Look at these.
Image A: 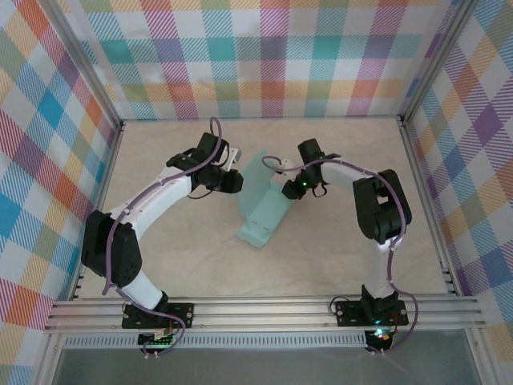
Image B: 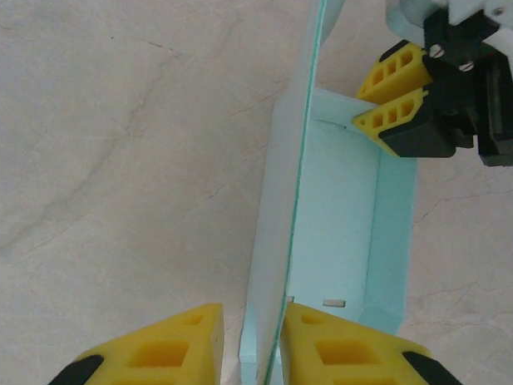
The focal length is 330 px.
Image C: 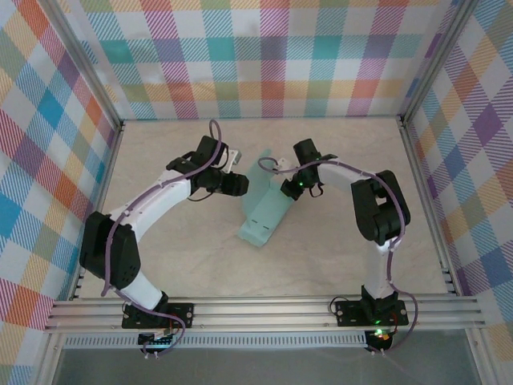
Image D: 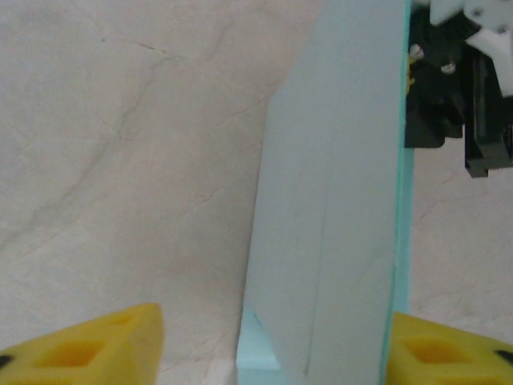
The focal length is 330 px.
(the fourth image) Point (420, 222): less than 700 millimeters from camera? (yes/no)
yes
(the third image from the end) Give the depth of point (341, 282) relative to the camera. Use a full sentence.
Along the camera's viewing axis, point (341, 282) is 261 millimeters out.
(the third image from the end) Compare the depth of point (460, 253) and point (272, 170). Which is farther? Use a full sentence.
Of point (460, 253) and point (272, 170), the one with the larger depth is point (460, 253).
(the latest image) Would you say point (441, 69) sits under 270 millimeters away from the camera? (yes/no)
yes
